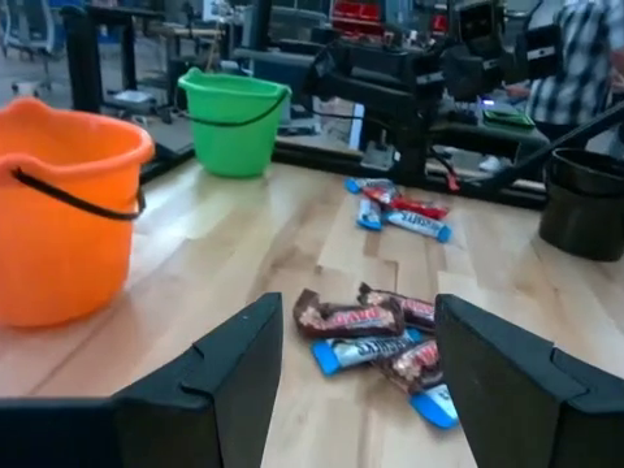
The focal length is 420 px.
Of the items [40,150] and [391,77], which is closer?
[40,150]

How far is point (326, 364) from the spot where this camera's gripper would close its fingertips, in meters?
0.215

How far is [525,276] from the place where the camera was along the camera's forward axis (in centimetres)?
49.1

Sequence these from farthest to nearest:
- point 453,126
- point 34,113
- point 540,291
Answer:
point 453,126
point 540,291
point 34,113

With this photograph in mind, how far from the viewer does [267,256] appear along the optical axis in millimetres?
445

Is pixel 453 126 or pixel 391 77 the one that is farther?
pixel 453 126

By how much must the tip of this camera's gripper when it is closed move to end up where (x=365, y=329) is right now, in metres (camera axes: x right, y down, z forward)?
(0.031, 0.057, 0.230)

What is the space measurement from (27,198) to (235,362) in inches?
9.41

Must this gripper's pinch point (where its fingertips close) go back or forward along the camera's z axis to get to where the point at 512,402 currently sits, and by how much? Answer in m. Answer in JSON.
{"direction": "back", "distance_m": 0.039}

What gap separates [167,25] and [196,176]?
12.317ft

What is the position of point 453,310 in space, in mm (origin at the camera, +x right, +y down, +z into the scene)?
(32, 17, 93)

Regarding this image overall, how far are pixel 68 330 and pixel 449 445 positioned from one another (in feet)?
0.926

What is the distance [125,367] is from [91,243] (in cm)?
8.9

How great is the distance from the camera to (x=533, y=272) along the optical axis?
1.657 feet

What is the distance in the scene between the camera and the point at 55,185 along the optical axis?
247 millimetres

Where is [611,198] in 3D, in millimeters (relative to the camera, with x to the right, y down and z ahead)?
(371, -44, 508)

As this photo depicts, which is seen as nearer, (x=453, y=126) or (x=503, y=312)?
(x=503, y=312)

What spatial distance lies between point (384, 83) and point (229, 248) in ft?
1.426

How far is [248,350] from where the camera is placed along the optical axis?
73mm

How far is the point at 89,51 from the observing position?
232.4 centimetres

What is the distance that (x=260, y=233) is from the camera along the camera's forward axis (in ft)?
1.618

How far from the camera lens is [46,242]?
27.2cm

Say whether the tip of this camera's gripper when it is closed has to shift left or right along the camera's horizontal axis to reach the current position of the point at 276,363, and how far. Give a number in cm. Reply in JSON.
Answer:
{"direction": "left", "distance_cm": 2.1}

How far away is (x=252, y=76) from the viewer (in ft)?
3.737

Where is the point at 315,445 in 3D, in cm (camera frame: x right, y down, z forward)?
(0.2, 12.8, 25.3)

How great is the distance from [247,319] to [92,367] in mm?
253

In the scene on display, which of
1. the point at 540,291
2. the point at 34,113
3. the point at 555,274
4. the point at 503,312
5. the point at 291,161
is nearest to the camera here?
the point at 34,113
